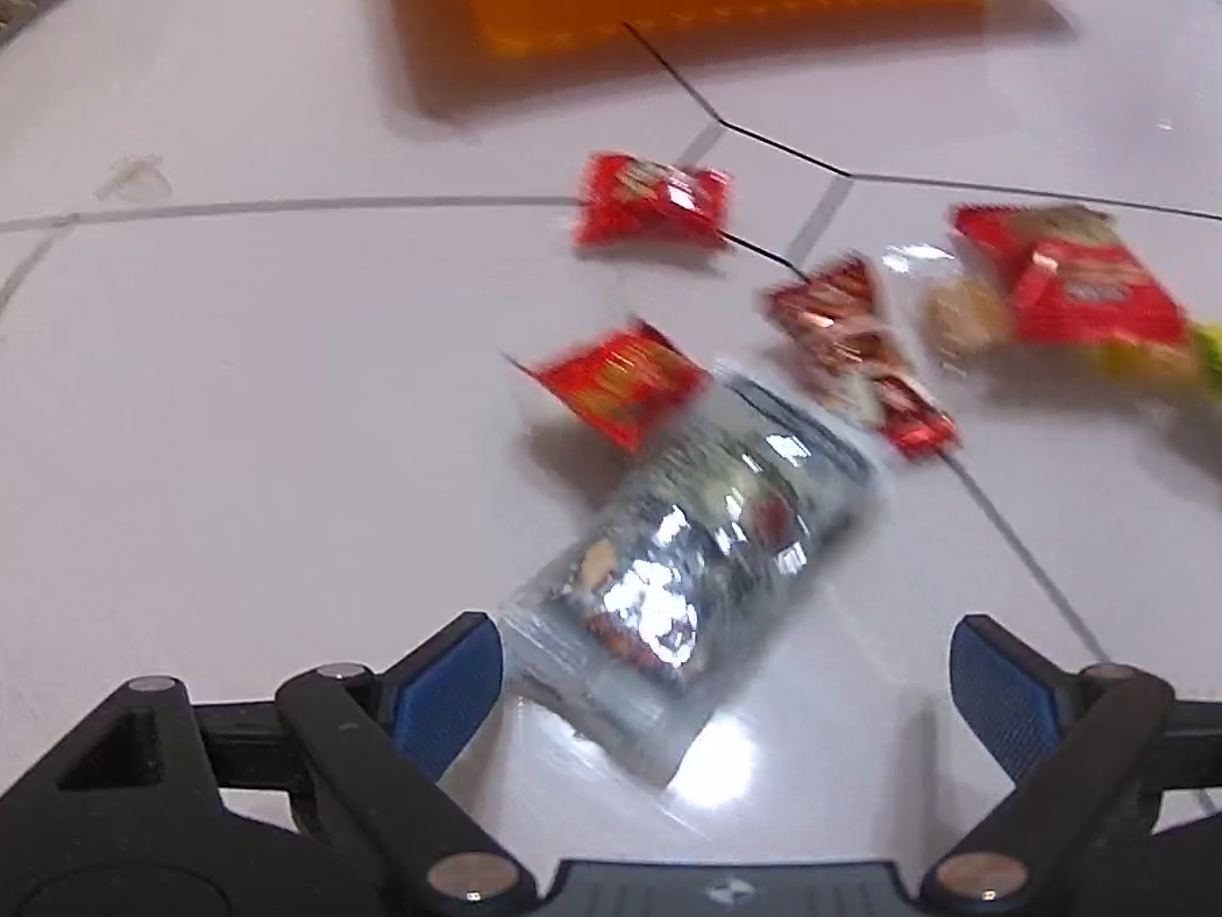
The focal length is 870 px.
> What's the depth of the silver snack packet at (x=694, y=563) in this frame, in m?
Roughly 0.168 m.
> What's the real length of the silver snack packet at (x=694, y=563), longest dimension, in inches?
Roughly 3.4 in at its longest.
